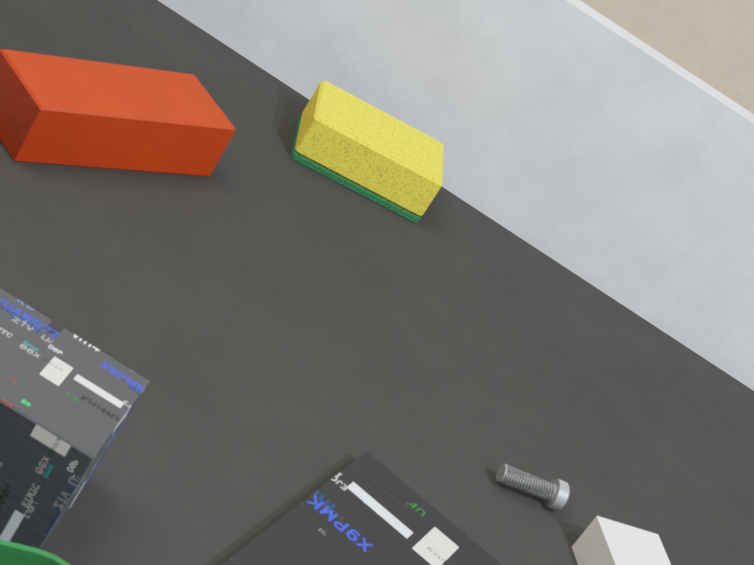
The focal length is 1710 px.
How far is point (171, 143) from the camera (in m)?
1.095
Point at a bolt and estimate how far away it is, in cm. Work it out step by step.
Location: (535, 486)
Opposite edges: (497, 471), (567, 499)
Size in the image = √((567 - 497)² + (499 - 471)²) = 75 px
True size ≈ 4.6 cm
Depth = focal length · true size / size in the image = 1710 · 4.6 / 75 = 104.9 cm
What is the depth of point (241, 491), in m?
0.894
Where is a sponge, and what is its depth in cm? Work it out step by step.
Location: (369, 151)
Opposite edges: (300, 115), (438, 189)
Size in the image = √((438 - 300)² + (189 - 115)²) = 157 px
True size ≈ 11.6 cm
Depth = focal length · true size / size in the image = 1710 · 11.6 / 157 = 126.3 cm
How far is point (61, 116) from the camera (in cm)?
102.5
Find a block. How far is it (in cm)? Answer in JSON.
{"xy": [108, 115], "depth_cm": 104.7}
